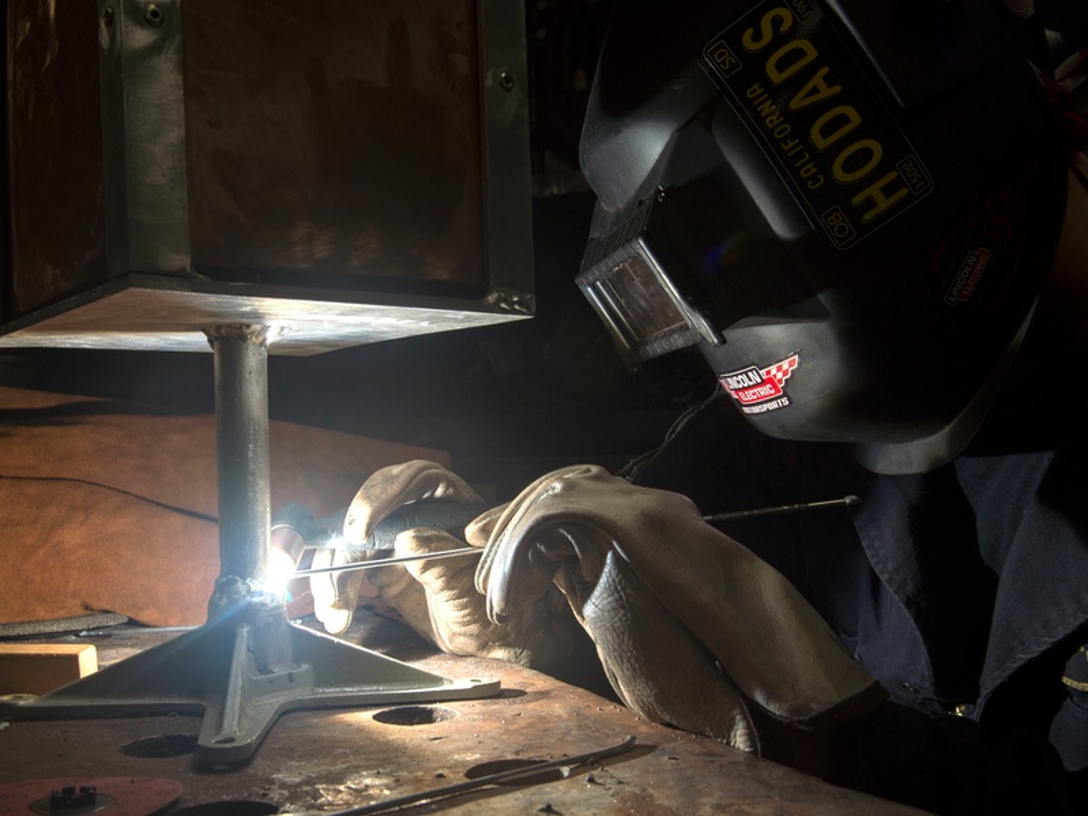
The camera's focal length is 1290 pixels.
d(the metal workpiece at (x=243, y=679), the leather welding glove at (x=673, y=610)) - 25.3 centimeters
